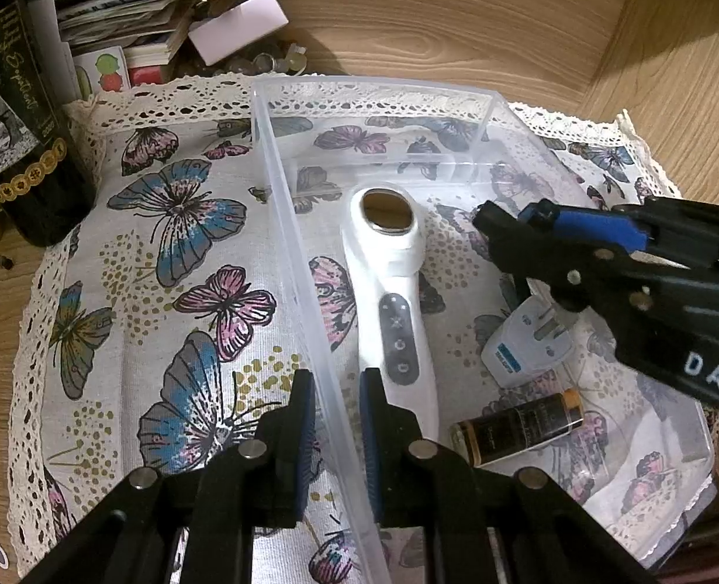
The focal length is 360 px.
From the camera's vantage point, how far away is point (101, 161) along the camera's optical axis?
8.03 inches

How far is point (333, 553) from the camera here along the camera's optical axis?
0.385 ft

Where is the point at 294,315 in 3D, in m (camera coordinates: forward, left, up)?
(0.170, 0.031, -0.011)

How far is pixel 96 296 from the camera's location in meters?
0.159

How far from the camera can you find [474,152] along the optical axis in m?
0.237

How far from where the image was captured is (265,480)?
7.1cm

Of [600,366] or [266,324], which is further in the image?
[600,366]

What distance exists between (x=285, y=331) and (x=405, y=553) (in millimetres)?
116

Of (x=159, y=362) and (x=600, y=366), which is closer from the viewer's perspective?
(x=159, y=362)

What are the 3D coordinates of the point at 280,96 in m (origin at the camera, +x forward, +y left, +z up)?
(0.168, 0.041, 0.104)

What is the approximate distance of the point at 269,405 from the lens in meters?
0.144

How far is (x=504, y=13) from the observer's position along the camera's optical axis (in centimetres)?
28.6

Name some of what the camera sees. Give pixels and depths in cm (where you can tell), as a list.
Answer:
- white plug adapter (520, 339): 15.4 cm
- dark gold-capped tube (517, 427): 14.8 cm
- small white box (239, 24): 19.9 cm
- clear plastic bin (280, 217)

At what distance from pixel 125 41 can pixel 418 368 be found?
0.857ft

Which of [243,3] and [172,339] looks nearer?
[172,339]

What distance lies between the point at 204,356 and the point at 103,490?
0.269ft

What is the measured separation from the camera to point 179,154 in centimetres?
21.6

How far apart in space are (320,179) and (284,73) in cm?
10.0
